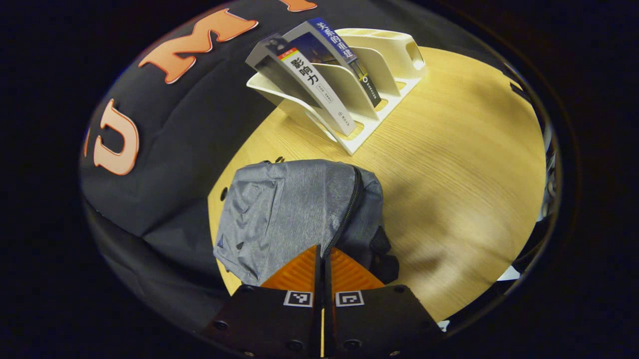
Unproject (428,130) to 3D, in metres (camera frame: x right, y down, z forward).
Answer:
(0.184, -0.098, 0.210)

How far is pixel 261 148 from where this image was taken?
463 millimetres

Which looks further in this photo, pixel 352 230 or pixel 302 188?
pixel 302 188

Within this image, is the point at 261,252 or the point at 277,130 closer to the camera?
the point at 261,252

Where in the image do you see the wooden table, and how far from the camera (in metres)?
(449, 149), 0.180 metres

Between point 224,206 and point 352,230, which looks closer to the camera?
point 352,230

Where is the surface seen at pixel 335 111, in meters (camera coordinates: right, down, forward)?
(0.027, -0.133, 0.241)

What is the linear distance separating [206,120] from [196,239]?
655mm

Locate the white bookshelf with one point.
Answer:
[387, 65]

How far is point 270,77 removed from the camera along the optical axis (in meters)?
0.24

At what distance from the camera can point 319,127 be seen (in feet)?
0.84

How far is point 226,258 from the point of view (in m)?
0.28

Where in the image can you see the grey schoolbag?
[284,209]

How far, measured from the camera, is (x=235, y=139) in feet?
1.75

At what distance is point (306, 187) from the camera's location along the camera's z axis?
0.793 feet

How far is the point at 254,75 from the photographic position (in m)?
0.27

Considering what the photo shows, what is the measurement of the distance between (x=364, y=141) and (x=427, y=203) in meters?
0.16

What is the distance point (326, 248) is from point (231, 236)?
11.08 inches

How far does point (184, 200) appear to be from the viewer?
1.694ft

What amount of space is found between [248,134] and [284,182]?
40.9 centimetres
